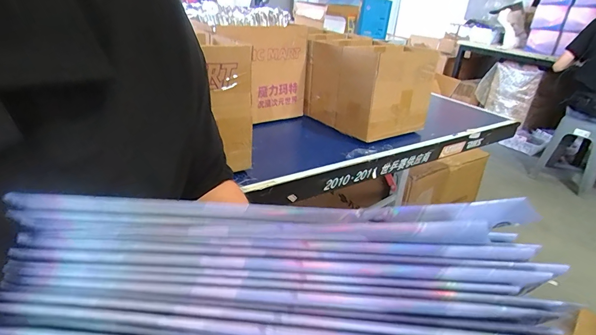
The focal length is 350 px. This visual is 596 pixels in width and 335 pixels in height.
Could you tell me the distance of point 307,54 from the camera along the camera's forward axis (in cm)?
88.5

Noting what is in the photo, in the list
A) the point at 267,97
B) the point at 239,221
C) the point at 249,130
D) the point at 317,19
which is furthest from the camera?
the point at 317,19

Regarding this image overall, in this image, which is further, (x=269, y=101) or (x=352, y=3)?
(x=352, y=3)

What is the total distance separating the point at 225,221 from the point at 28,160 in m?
0.127

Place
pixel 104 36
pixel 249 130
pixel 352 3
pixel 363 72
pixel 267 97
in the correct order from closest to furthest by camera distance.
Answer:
pixel 104 36 → pixel 249 130 → pixel 363 72 → pixel 267 97 → pixel 352 3

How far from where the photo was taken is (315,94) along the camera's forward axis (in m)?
0.896

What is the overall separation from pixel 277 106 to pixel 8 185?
74.1 centimetres

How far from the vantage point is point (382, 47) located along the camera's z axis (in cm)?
86.2

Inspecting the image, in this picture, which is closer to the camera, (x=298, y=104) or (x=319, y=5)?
(x=298, y=104)

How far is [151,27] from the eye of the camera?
0.231m

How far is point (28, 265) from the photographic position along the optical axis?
0.127 metres

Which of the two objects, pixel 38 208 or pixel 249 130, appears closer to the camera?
pixel 38 208

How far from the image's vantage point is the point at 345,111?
829 mm

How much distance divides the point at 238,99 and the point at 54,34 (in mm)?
409

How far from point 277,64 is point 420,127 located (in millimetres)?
386

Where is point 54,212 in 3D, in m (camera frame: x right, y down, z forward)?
(-0.090, 0.017, 0.130)

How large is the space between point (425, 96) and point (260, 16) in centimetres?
44.7

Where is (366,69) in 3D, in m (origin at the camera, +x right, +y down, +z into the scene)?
(0.145, -0.208, 0.739)

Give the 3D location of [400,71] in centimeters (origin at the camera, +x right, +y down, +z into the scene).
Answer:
(23.2, -21.8, 79.1)

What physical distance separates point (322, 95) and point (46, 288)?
803 millimetres

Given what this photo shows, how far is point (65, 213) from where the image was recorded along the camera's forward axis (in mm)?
129

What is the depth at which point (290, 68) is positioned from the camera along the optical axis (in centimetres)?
85.1

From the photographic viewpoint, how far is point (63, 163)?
18.4 centimetres
